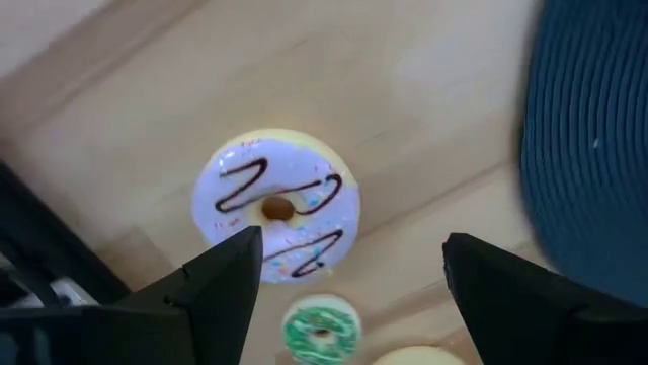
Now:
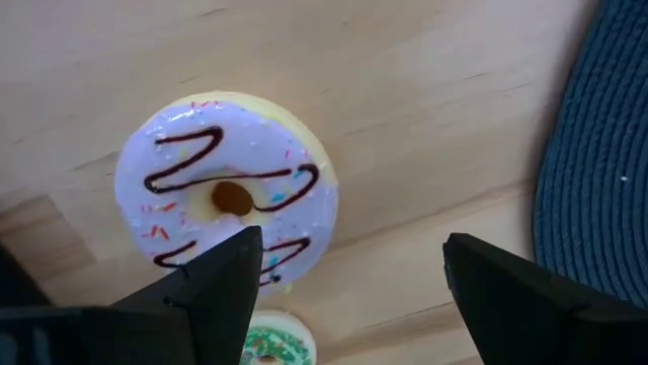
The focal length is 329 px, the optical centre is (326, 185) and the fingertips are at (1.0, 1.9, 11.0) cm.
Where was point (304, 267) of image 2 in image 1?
[341, 253]
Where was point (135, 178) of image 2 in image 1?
[208, 204]
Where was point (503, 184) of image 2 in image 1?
[494, 162]
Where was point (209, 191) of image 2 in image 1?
[260, 205]
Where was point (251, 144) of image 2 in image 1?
[289, 166]
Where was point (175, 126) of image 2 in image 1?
[232, 162]
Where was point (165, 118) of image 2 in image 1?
[224, 157]
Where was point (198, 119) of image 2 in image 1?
[248, 154]
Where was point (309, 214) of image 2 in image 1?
[339, 212]
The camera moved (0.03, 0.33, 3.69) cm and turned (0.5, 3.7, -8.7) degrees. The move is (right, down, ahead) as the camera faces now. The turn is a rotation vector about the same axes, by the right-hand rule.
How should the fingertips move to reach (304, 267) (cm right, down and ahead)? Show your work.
In image 1: (341, 253)
Lens distortion: small
Without the rotation = (341, 253) rotated by (-0.5, -3.7, 8.7) degrees = (309, 256)
Shift in y = 256 − 267 = -11 px
Pixels from centre = 256 − 185 = 71 px
Depth = (focal length × move down − pixels from centre × move ahead) ÷ shift = (329 × 0.33 − 71 × 3.69) ÷ (-11) = (108.57 − 261.99) ÷ (-11) = -153.42 ÷ (-11) = 13.9 cm
Right of the camera = (x − centre x) × depth ÷ focal length = (304 − 326) × 13.9 ÷ 329 = -0.9 cm
Down from the camera = (y − centre y) × depth ÷ focal length = (267 − 185) × 13.9 ÷ 329 = 3.5 cm
Offset = (right, down, depth) − fingertips = (-0.9, 3.5, 13.9) − (1.0, 1.9, 11.0) = (-1.9, 1.6, 2.9) cm
Would closing now pinch that exact spot? no
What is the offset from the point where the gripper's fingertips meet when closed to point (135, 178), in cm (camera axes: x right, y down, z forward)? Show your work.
In image 1: (208, 204)
Lens distortion: small
Without the rotation = (208, 204) rotated by (-0.5, -3.7, 8.7) degrees = (182, 187)
Shift in x = 182 − 135 = 47 px
Pixels from centre = 182 − 326 = -144 px
Depth = (focal length × move right − pixels from centre × move ahead) ÷ shift = (329 × 0.03 − (-144) × 3.69) ÷ 47 = (9.87 − (-531.36)) ÷ 47 = 541.23 ÷ 47 = 11.5 cm
Right of the camera = (x − centre x) × depth ÷ focal length = (135 − 326) × 11.5 ÷ 329 = -6.7 cm
Down from the camera = (y − centre y) × depth ÷ focal length = (178 − 185) × 11.5 ÷ 329 = -0.2 cm
Offset = (right, down, depth) − fingertips = (-6.7, -0.2, 11.5) − (1.0, 1.9, 11.0) = (-7.7, -2.1, 0.5) cm
Would closing now pinch that exact spot? no
